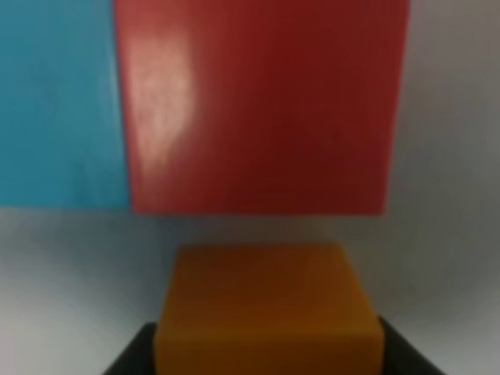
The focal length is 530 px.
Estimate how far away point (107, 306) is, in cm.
14.0
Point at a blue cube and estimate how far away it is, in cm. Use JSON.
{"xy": [38, 97], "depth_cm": 8.1}
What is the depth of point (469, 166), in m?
0.12
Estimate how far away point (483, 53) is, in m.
0.12
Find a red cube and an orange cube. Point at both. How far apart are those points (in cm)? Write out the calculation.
Red cube: pixel (261, 105), depth ≈ 7.9 cm
Orange cube: pixel (267, 329), depth ≈ 9.5 cm
Gap in the image plane ≈ 3.7 cm
Depth gap = 9.5 - 7.9 = 1.6 cm
Straight-line distance = √(gap in the image plane² + depth gap²) = √(3.7² + 1.6²) = 4.0 cm
